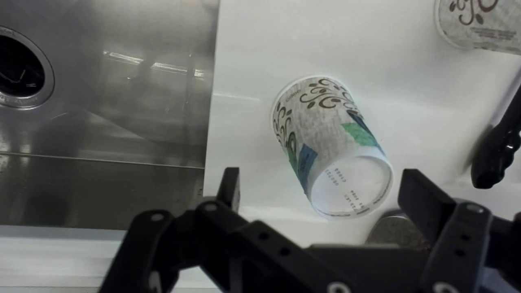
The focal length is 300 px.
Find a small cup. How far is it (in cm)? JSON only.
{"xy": [339, 163], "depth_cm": 19.7}
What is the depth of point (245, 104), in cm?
28.7
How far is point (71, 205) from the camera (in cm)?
40.5
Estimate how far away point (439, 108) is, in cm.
31.1
